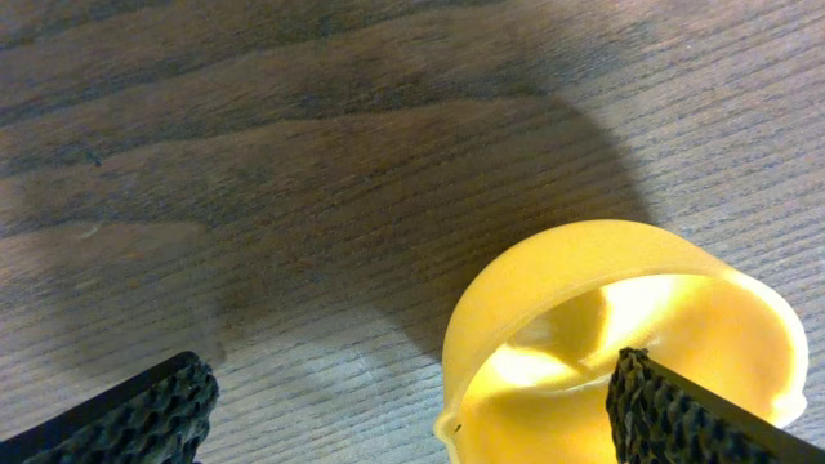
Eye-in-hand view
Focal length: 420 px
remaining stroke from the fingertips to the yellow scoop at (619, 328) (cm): 1.0
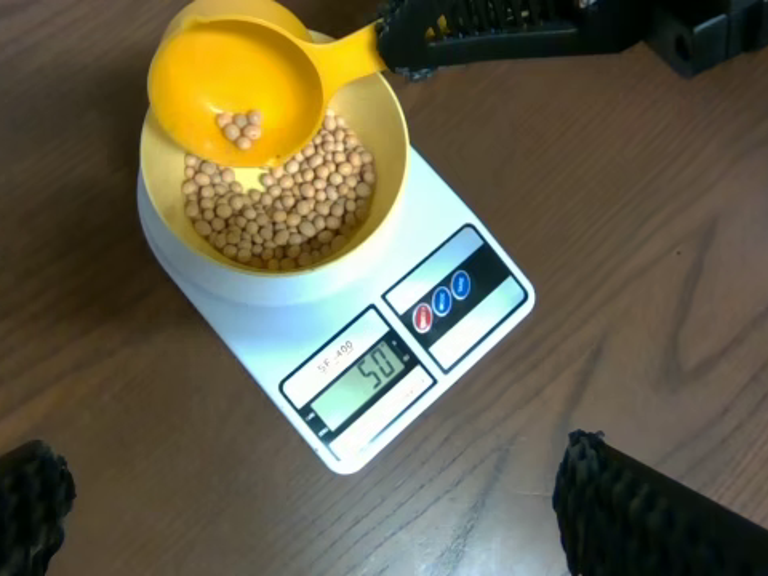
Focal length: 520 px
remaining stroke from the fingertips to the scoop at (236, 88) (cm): 14.5
